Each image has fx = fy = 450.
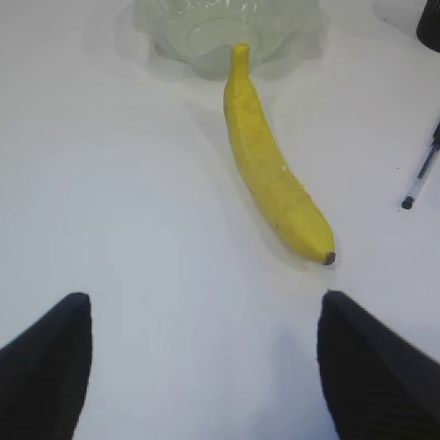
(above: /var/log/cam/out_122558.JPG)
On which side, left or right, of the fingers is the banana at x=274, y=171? right
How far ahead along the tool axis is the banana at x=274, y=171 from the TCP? 27.4 cm
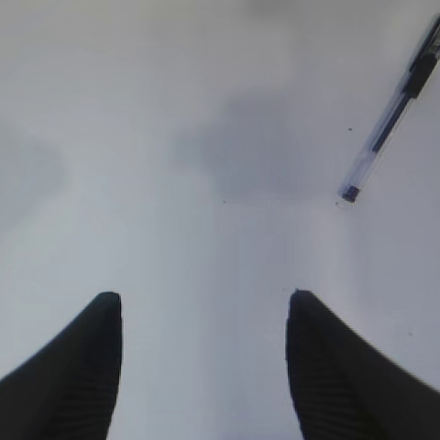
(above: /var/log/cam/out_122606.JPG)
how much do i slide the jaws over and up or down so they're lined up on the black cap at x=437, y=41 right 15.9 cm / up 6.5 cm
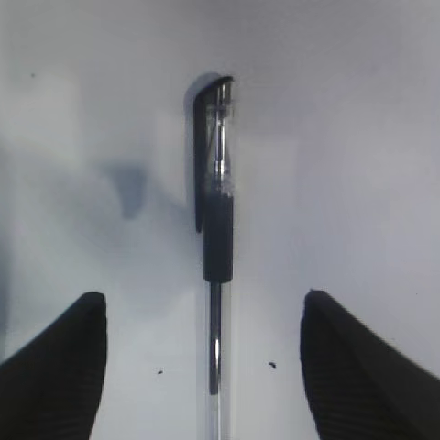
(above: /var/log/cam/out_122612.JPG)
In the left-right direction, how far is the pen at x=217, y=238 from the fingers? right 0.4 cm
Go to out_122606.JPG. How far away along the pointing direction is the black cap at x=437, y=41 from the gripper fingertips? 22.6 cm
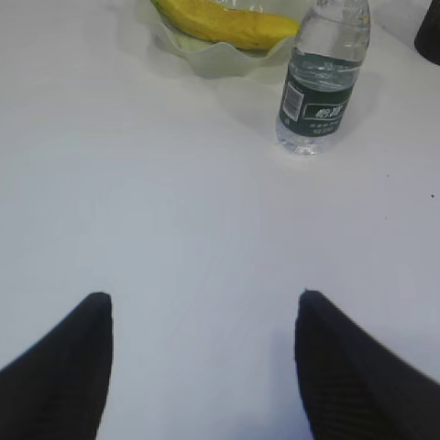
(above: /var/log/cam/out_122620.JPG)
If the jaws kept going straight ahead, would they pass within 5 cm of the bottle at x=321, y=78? no
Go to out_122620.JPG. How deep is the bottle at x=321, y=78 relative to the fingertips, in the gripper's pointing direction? 28.6 cm
